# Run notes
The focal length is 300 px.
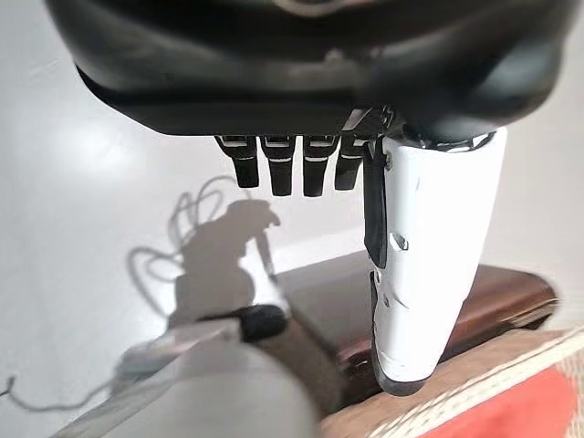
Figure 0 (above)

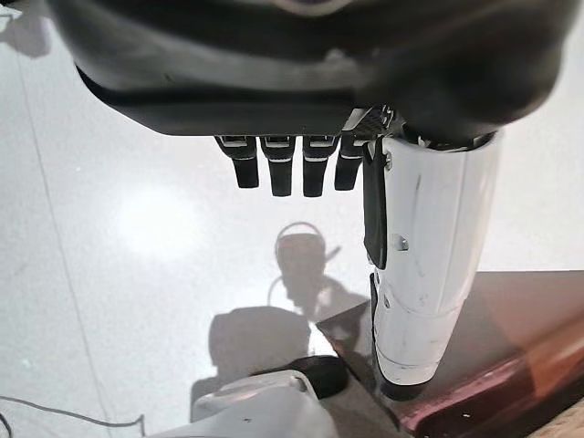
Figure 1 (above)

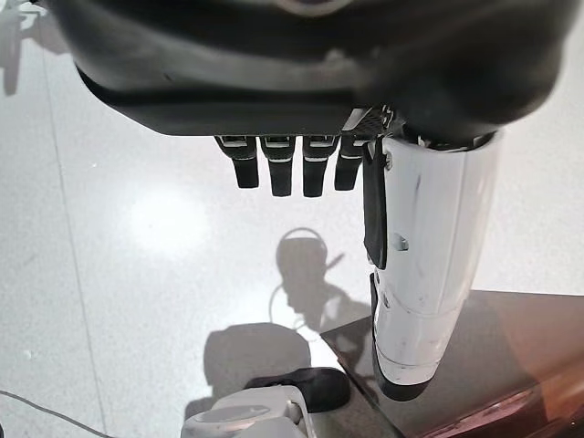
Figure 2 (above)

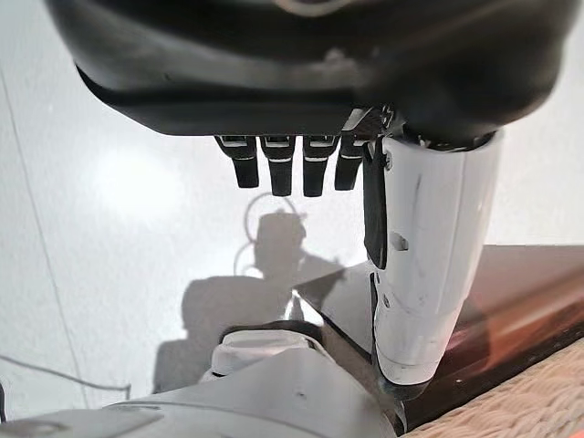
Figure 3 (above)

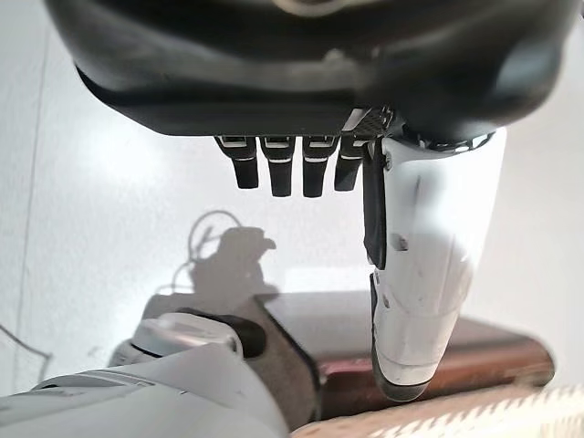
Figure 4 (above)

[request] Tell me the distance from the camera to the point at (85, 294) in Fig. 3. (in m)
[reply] Maybe 0.507 m.
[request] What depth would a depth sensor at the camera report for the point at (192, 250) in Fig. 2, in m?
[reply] Estimated at 0.567 m.
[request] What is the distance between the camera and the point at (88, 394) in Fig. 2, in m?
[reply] 0.494 m, roughly.
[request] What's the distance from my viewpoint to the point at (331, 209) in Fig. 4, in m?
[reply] I'd say 0.655 m.
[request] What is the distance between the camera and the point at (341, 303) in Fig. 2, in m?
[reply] It's roughly 0.549 m from the lens.
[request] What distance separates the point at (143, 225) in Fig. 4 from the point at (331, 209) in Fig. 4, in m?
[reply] Around 0.376 m, point to point.
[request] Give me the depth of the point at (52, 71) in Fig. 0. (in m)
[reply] It's roughly 0.538 m from the lens.
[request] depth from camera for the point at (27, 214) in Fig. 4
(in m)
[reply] Roughly 0.502 m from the viewpoint.
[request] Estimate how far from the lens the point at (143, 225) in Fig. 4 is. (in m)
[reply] Close to 0.547 m.
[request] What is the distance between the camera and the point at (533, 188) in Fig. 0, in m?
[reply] Depth: 0.743 m.
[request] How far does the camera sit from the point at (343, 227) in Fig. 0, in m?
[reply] The camera is 0.648 m from the point at (343, 227) in Fig. 0.
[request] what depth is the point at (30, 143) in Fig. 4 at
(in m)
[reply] 0.524 m from the camera.
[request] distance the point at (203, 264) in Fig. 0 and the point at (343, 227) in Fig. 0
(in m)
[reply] Straight line: 0.298 m.
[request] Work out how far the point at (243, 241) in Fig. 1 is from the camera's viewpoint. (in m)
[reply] 0.580 m, roughly.
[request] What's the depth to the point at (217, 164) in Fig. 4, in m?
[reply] Looks like 0.606 m.
